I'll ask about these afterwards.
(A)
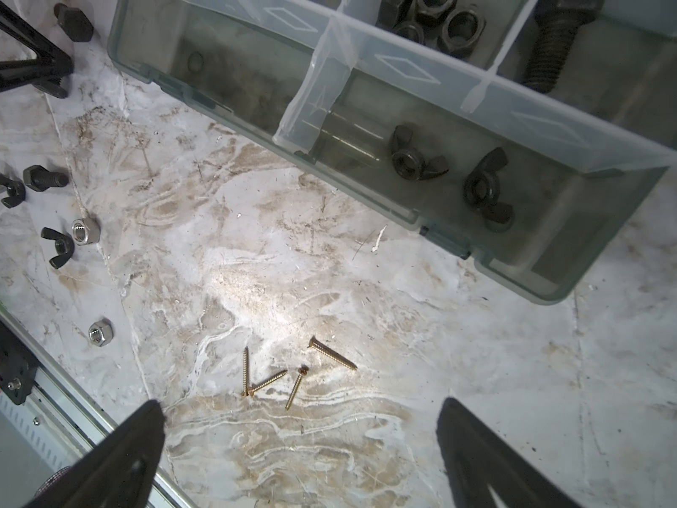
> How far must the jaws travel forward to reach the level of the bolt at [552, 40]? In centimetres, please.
10.7
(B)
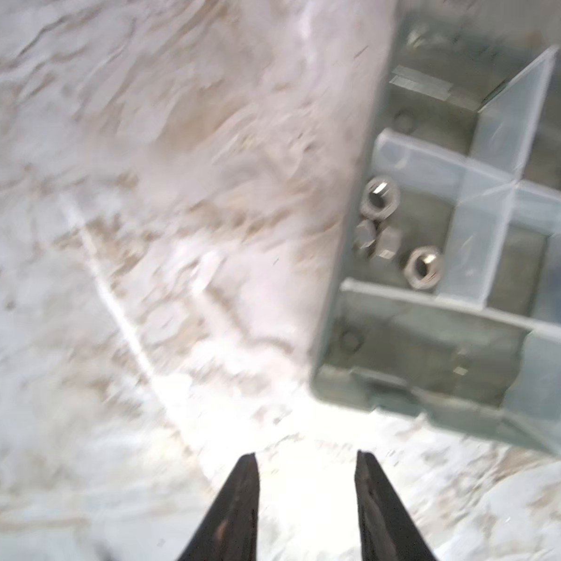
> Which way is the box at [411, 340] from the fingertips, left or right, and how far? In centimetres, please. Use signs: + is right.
7.2
